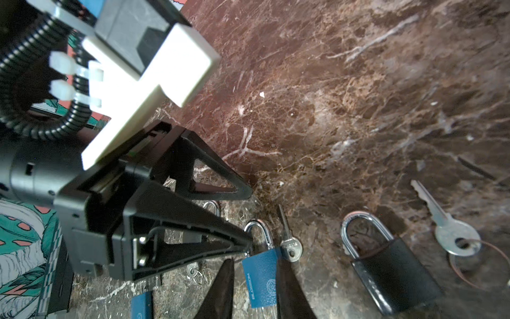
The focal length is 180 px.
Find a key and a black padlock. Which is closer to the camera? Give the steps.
Key: at (291, 245), depth ≈ 14.4 cm
Black padlock: at (401, 285), depth ≈ 9.4 cm
Compare the depths: 9.4 < 14.4
Answer: black padlock
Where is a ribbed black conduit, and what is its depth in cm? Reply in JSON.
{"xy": [46, 32], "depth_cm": 8.3}
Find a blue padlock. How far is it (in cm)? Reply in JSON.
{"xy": [259, 265], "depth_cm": 14.3}
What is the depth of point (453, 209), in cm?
9.7
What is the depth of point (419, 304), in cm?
8.9
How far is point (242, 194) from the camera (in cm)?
17.1
